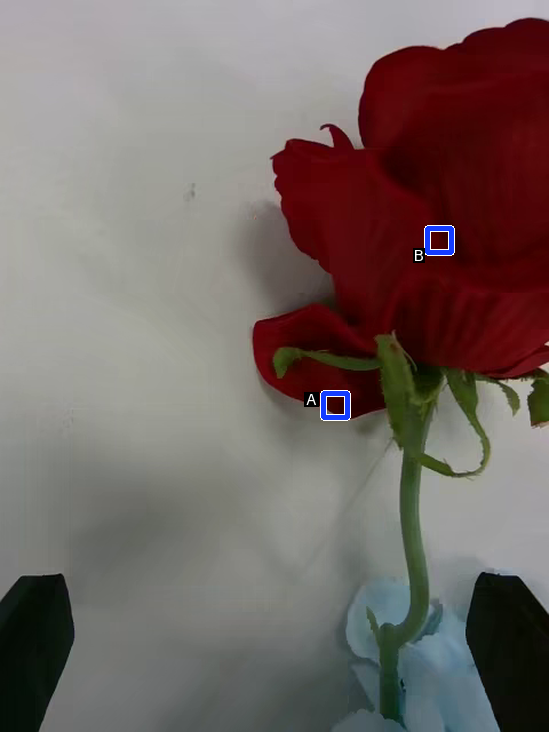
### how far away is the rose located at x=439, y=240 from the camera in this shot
2.9 inches.

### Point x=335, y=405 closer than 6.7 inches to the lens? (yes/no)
Yes.

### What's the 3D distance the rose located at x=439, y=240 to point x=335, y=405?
2.3 inches.

